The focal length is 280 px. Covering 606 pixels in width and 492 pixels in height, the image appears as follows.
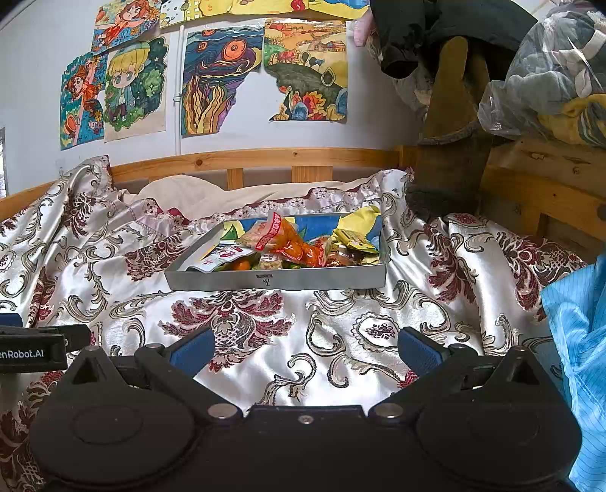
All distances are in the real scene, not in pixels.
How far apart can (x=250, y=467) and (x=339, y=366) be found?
235 millimetres

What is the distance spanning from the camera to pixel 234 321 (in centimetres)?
34.1

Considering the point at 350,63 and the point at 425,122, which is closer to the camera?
the point at 425,122

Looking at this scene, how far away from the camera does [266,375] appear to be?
25.6cm

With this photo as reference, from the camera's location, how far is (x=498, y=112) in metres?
0.27

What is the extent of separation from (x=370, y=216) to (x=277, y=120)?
1.503 ft

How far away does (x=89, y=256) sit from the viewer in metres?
0.42

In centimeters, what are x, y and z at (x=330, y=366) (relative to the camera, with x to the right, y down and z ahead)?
(2.2, 10.3, 26.5)

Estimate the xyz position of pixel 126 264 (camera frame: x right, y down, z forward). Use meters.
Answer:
(-0.340, 0.006, 0.456)

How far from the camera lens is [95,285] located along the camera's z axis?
385mm

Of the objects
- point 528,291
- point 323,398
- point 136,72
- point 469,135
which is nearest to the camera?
point 323,398

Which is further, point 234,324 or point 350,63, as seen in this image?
point 350,63

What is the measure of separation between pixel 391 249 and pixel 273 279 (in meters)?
0.21

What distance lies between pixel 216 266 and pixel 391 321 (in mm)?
248

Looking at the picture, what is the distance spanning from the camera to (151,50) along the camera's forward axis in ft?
2.07

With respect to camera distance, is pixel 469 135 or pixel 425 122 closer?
pixel 469 135

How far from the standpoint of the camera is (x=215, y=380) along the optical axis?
9.79 inches

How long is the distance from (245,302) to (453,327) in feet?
0.86

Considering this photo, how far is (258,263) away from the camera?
44.4cm

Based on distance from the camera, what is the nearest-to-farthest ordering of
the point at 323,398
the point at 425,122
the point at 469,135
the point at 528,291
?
the point at 323,398 < the point at 528,291 < the point at 469,135 < the point at 425,122

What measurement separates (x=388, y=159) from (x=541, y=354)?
706mm

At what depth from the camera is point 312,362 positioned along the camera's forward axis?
0.898 feet

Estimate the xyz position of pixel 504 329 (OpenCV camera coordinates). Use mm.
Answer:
(198, 68, 229)
